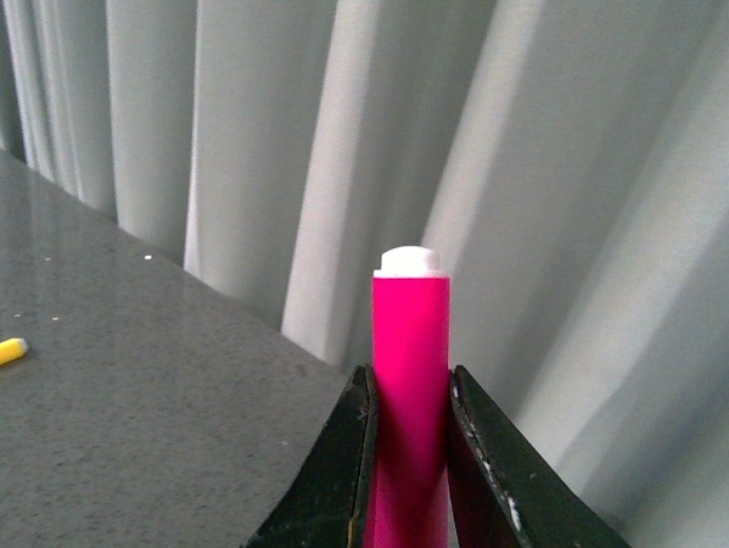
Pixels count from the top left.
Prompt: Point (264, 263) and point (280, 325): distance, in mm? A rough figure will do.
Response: 73 mm

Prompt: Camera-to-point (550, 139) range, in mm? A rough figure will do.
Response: 321 mm

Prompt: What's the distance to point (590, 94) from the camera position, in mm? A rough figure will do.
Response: 310 mm

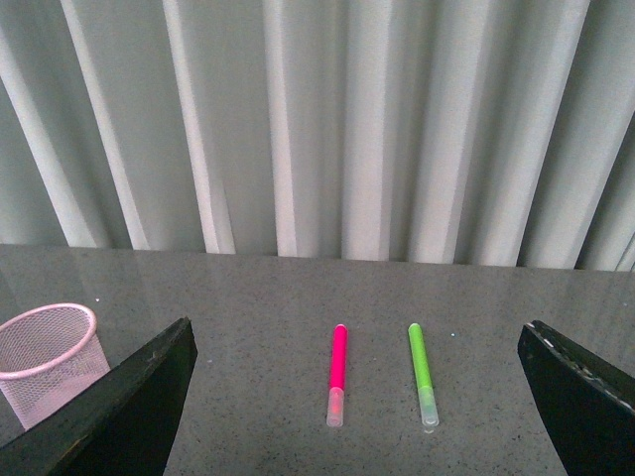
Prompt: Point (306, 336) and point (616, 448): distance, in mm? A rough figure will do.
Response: 433 mm

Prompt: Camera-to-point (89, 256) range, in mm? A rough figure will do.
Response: 664 mm

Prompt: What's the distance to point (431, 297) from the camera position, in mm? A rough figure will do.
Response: 562 mm

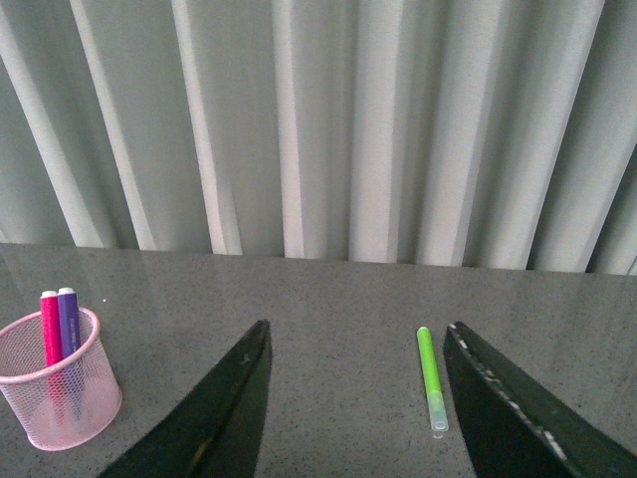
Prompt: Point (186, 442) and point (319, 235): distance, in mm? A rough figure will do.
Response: 592 mm

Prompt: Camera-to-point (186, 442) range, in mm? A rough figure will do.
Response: 64 mm

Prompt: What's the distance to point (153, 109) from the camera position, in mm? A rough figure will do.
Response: 573 mm

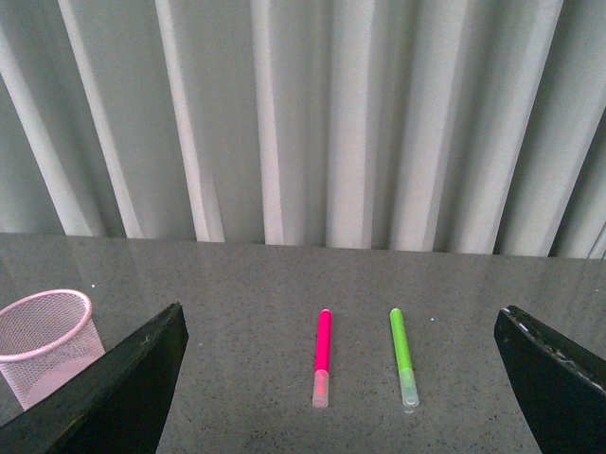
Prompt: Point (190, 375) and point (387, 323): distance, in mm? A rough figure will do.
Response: 247 mm

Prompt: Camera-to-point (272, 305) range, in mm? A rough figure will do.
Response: 519 mm

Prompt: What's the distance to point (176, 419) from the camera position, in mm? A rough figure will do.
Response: 371 mm

